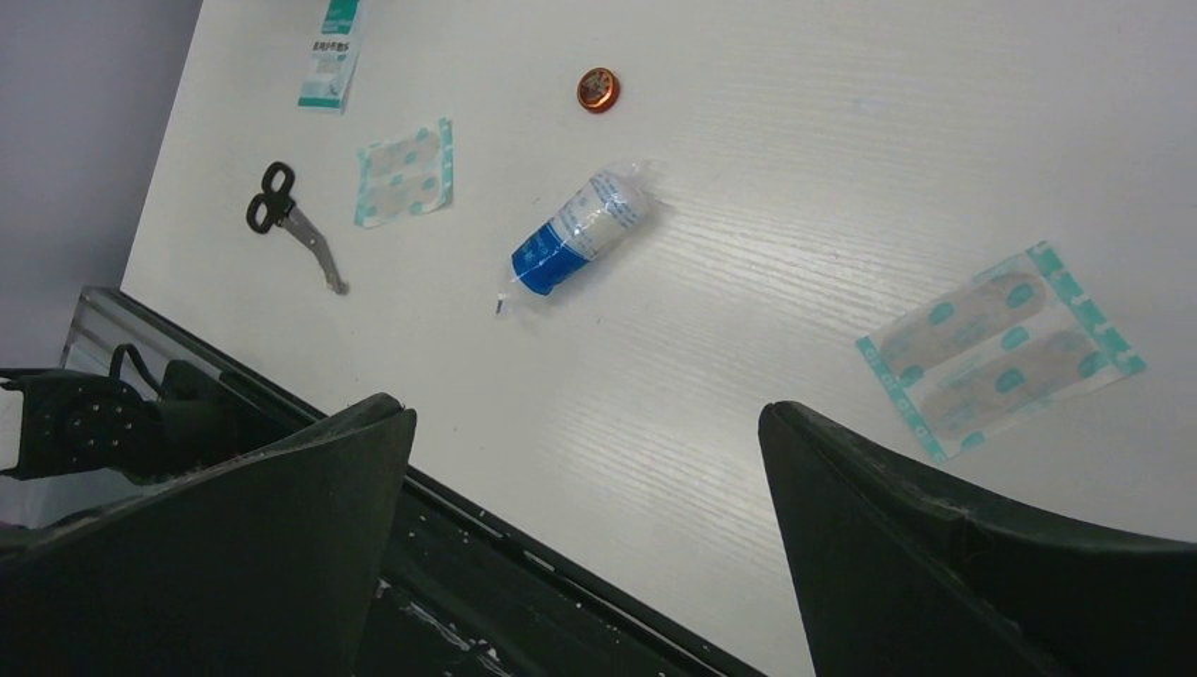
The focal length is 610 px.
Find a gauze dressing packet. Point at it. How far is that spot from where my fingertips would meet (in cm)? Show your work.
Where the fingertips would meet: pixel (583, 410), depth ~ 14.9 cm
Gauze dressing packet: pixel (1011, 344), depth ~ 26.3 cm
Ahead = object depth - fingertip depth = 26.3 - 14.9 = 11.4 cm
Right of the fingertips ~ 18.4 cm
Down from the fingertips ~ -1.4 cm
Total distance = sqrt(ahead**2 + right**2 + down**2) = sqrt(11.4**2 + 18.4**2 + (-1.4)**2) = 21.7 cm
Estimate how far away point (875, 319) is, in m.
0.289
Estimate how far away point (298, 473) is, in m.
0.094
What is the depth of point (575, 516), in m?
0.353
